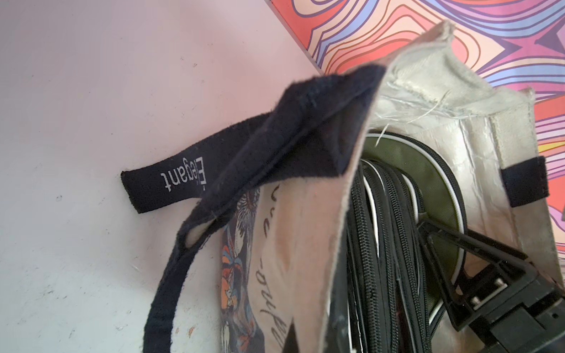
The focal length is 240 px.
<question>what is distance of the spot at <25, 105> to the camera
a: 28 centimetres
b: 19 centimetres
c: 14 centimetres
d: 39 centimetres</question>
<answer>b: 19 centimetres</answer>
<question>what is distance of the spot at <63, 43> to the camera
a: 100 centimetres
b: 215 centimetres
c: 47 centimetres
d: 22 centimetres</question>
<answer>d: 22 centimetres</answer>
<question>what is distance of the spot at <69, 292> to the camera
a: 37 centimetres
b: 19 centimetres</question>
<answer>b: 19 centimetres</answer>
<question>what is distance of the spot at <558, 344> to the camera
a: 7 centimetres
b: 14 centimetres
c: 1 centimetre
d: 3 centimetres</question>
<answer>b: 14 centimetres</answer>
